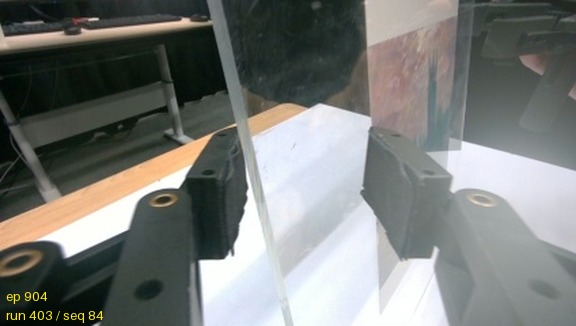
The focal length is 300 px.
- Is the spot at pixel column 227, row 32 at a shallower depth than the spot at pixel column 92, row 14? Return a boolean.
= true
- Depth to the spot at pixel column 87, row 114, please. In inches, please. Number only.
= 60.4
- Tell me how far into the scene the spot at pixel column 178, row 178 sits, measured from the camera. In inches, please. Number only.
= 16.7
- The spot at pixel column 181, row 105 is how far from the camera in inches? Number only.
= 96.2
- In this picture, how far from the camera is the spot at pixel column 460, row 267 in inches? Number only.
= 2.7
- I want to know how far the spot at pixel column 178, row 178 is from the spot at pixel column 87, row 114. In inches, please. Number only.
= 57.1
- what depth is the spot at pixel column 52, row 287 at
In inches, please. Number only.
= 2.2
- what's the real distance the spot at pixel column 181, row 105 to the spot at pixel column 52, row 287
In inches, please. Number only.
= 101.5
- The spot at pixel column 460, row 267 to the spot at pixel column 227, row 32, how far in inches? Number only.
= 3.3
